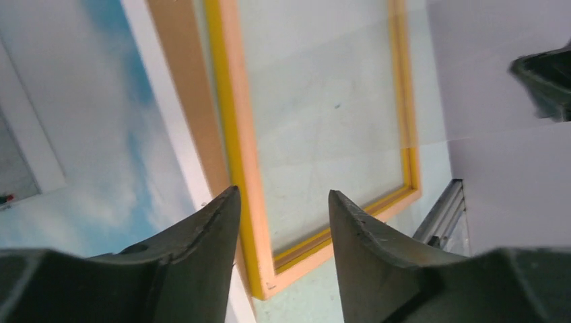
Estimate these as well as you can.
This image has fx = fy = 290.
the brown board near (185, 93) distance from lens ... 8 inches
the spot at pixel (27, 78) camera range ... 6 inches
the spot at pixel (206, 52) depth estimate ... 8 inches
